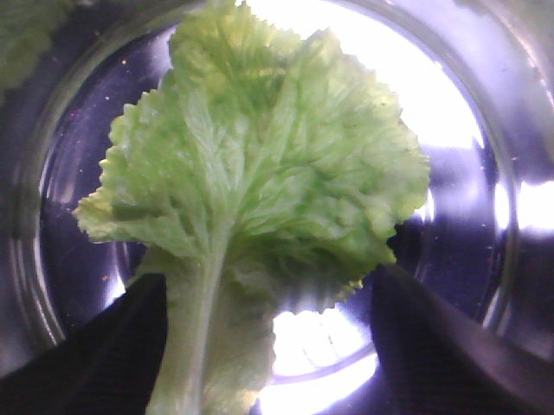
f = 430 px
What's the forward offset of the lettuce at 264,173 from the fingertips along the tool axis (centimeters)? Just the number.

3.1

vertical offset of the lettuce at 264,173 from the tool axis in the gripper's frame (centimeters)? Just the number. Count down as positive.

-2.6

